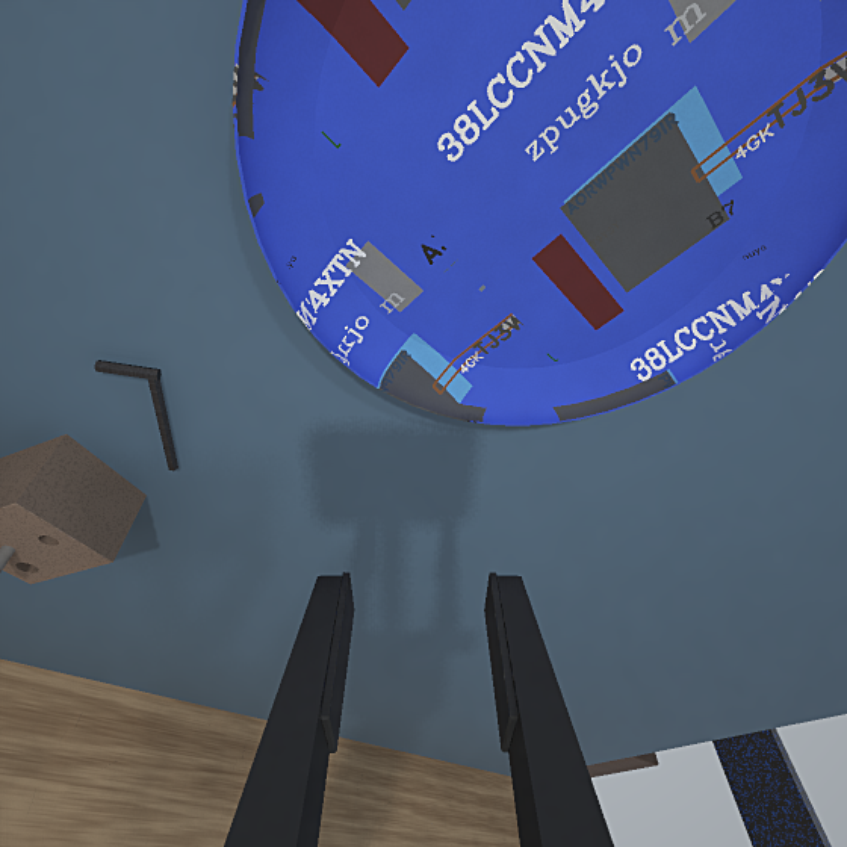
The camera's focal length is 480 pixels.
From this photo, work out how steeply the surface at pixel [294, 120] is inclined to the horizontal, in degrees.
25
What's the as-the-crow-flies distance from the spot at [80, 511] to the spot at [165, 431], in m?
0.062
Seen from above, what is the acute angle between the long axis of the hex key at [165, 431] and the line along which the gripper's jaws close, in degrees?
79
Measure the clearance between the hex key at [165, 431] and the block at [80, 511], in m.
0.033
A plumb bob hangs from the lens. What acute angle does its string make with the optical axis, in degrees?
44
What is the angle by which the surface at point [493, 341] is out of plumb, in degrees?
90
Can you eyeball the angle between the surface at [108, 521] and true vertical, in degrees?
0
